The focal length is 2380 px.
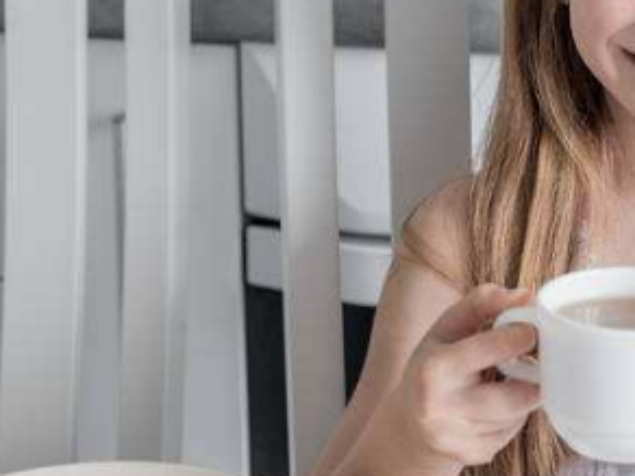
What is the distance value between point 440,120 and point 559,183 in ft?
0.40

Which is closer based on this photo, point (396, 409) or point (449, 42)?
point (396, 409)

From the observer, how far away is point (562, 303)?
1218 mm

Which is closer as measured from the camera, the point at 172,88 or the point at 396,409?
the point at 396,409

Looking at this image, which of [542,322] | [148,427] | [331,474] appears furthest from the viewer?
[148,427]

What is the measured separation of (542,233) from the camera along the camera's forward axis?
1599 millimetres

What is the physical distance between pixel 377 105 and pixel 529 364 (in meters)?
0.76

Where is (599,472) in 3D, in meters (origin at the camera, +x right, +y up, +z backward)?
(0.19, -0.16, -1.62)

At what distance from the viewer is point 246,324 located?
6.96 ft

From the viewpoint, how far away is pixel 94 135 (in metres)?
2.08

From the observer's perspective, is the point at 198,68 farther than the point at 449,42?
Yes

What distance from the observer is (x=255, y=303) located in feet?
6.94

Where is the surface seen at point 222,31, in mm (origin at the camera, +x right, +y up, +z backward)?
(-79, 174, -1999)

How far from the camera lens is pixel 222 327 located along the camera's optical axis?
2127 millimetres

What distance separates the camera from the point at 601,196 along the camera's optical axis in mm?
1631

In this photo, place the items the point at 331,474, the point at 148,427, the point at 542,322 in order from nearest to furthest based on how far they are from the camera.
the point at 542,322, the point at 331,474, the point at 148,427

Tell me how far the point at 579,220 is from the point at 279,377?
56 centimetres

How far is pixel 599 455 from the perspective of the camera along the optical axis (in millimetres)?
1175

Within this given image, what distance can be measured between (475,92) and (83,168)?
415mm

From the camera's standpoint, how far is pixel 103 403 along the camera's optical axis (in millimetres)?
2203

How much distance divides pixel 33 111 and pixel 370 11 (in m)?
0.36

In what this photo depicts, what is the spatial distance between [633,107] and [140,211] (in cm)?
38

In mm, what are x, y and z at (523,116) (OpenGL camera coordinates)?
(138, 82, -1619)
